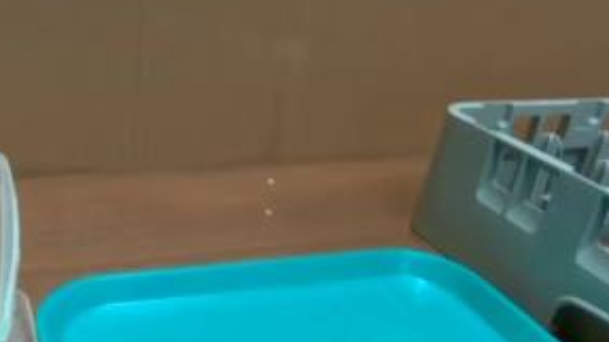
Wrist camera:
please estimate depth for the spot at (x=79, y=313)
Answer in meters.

Approx. 0.400 meters

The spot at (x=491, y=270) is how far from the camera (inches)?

Approx. 21.1 inches

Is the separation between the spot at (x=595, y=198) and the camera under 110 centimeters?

Yes

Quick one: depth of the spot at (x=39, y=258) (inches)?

Approx. 18.3 inches

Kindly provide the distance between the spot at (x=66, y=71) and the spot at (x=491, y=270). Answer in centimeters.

Approx. 37.4 centimeters

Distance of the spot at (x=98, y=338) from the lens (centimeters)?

Approx. 38.5 centimeters

